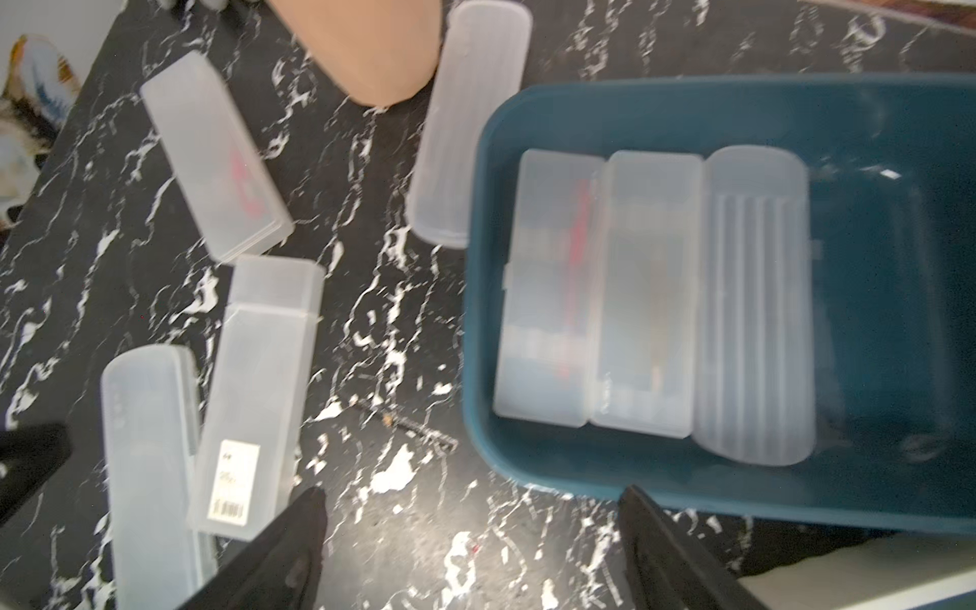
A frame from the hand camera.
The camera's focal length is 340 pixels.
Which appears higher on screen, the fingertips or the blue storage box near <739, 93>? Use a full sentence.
The blue storage box near <739, 93> is higher in the 2D image.
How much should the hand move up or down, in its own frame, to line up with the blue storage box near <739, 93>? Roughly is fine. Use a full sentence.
The up/down move of the end effector in its own frame that lines it up with the blue storage box near <739, 93> is 11 cm up.
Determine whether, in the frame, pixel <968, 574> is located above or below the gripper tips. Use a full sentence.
In the frame, pixel <968, 574> is below the gripper tips.
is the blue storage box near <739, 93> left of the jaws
no
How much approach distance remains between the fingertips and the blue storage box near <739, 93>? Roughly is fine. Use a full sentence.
Measured along the approach axis, the fingertips are short of the blue storage box near <739, 93> by 21 cm.
